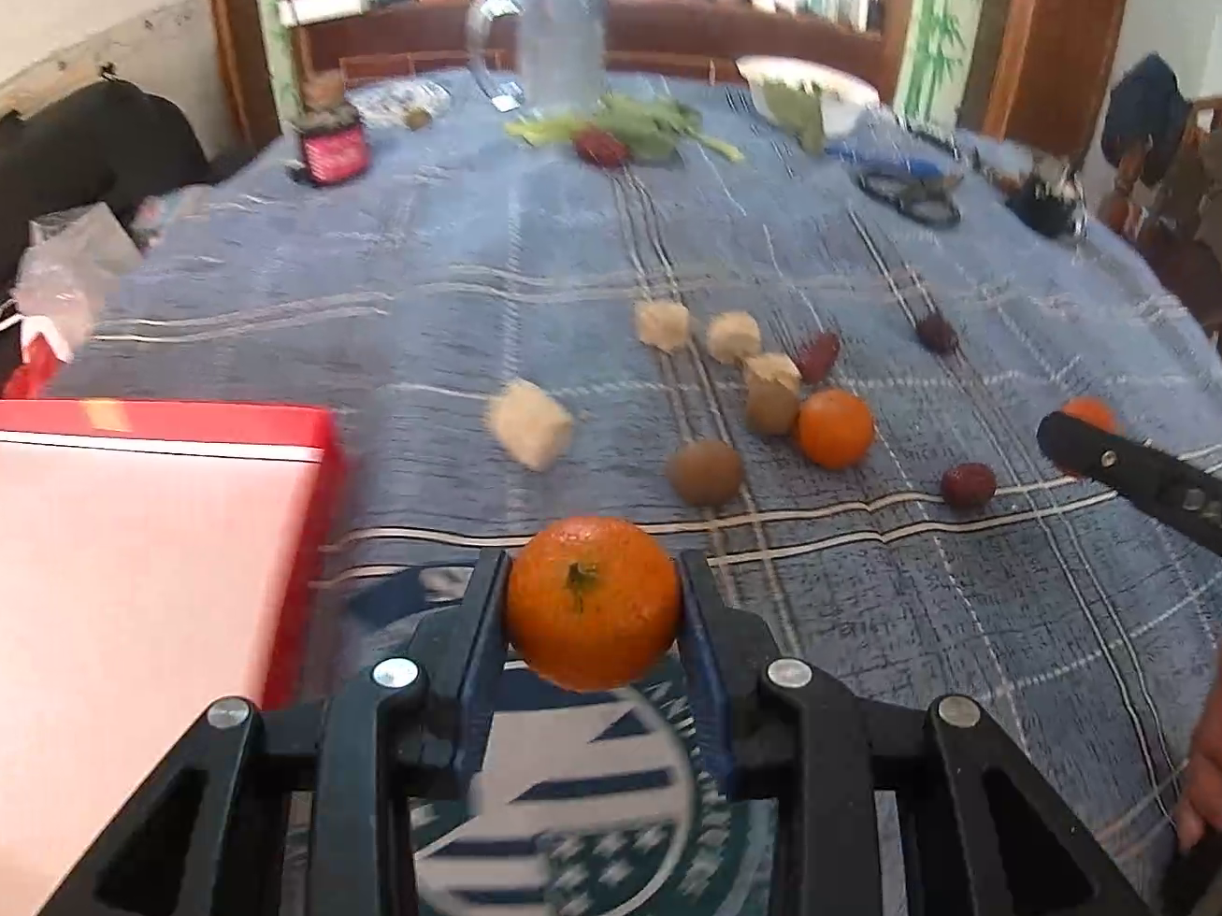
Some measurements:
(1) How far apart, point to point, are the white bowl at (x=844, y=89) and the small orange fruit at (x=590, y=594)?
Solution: About 63.3 cm.
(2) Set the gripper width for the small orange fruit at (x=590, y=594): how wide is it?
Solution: About 3.2 cm.
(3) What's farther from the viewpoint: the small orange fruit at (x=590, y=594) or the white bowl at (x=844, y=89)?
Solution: The white bowl.
